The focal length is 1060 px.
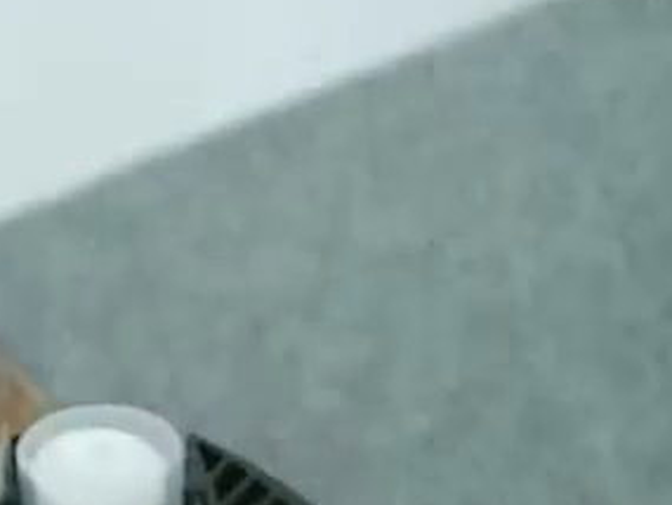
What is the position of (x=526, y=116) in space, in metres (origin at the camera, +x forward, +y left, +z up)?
(0.659, -0.111, 0.080)

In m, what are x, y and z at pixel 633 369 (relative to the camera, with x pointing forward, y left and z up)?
(0.512, -0.134, -0.054)

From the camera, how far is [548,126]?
0.652 m

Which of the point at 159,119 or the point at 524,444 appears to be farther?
the point at 159,119

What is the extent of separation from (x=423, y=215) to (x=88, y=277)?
18.3cm

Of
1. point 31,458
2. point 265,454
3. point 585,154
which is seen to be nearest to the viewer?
point 31,458

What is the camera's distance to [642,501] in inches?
17.97

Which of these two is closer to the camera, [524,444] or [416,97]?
[524,444]

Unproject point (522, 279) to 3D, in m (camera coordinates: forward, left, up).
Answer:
(0.553, -0.092, -0.014)

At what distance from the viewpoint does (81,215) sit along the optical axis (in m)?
0.566

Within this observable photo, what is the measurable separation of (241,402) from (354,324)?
74 mm

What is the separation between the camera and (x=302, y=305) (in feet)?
1.722

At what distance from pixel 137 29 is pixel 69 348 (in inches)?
8.55

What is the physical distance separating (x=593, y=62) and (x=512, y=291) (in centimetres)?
22.7

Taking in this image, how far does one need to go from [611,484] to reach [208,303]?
19.9 cm

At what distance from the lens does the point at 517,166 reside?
62.2 cm

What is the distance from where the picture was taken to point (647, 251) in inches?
22.64

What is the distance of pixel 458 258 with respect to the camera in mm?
562

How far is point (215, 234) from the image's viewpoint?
56.3 cm

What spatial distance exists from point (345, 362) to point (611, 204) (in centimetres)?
19.2

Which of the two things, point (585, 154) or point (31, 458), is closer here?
point (31, 458)

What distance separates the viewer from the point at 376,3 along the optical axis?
0.743 metres

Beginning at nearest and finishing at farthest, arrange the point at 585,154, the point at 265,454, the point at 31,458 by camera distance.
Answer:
the point at 31,458 → the point at 265,454 → the point at 585,154
